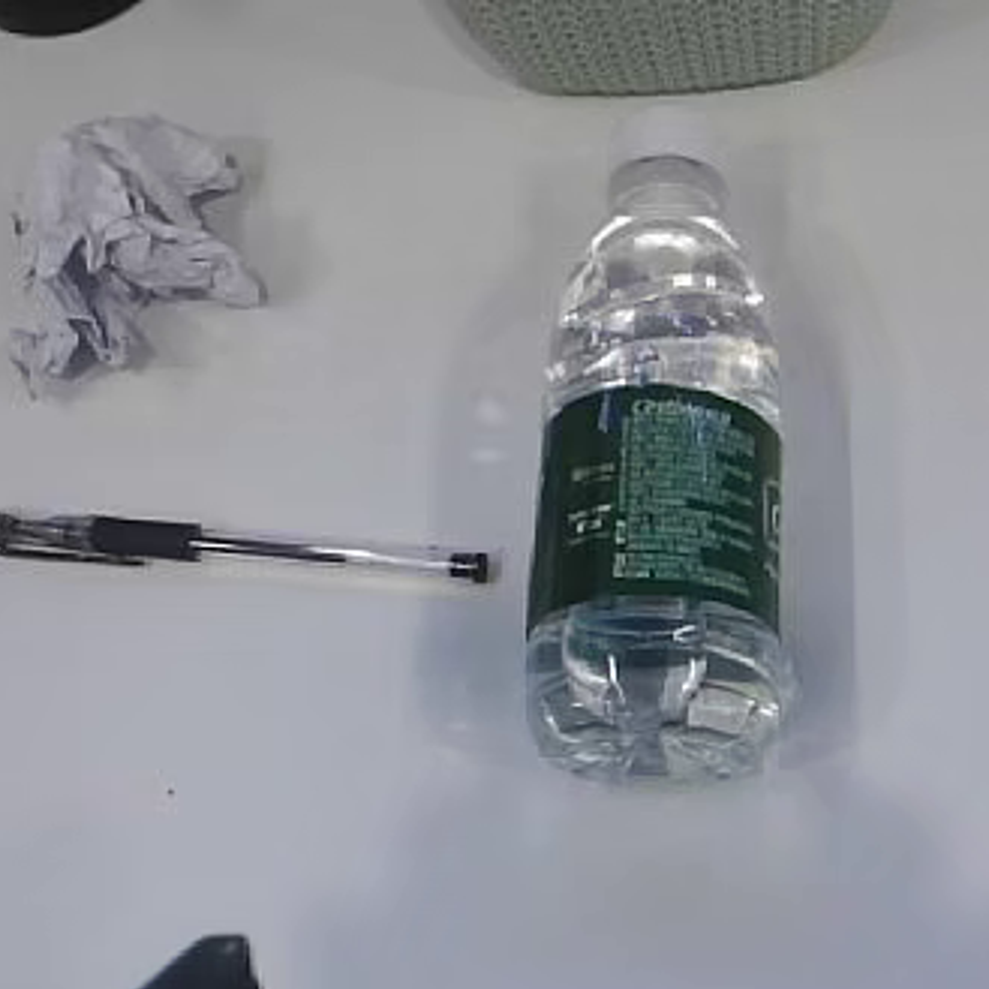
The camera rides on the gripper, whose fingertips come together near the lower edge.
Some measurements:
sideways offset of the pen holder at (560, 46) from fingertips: Left 1.8 cm
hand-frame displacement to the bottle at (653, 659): Right 0.4 cm / down 6.0 cm / forward 19.6 cm
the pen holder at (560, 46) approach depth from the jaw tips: 36.0 cm
